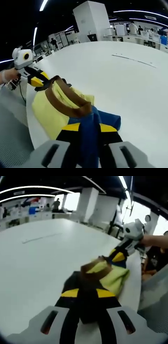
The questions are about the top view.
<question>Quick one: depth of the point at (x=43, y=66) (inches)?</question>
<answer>28.7 inches</answer>
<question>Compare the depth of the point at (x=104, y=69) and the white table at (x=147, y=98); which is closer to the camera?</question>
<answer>the white table at (x=147, y=98)</answer>
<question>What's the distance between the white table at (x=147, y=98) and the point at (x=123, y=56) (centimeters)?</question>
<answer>33.2 centimeters</answer>
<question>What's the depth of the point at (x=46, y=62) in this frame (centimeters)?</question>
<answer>82.2 centimeters</answer>
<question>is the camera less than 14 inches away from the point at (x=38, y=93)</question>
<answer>yes</answer>
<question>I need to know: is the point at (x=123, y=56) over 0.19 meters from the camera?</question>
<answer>yes</answer>
